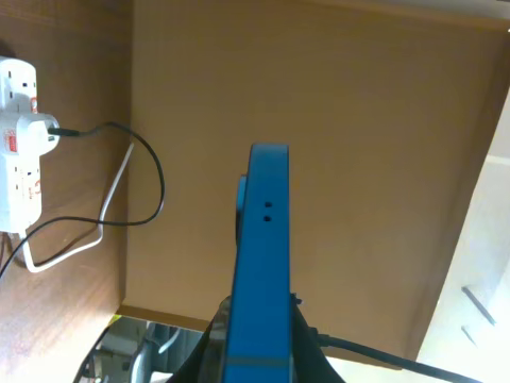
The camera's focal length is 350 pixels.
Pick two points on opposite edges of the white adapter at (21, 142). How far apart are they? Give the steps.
Physical size ≈ 20.7 cm
Opposite edges: (14, 58), (29, 225)
Size in the image = √((29 − 14)² + (225 − 58)²) = 168 px
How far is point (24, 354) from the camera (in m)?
0.52
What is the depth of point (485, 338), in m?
2.33
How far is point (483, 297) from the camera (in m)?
2.30
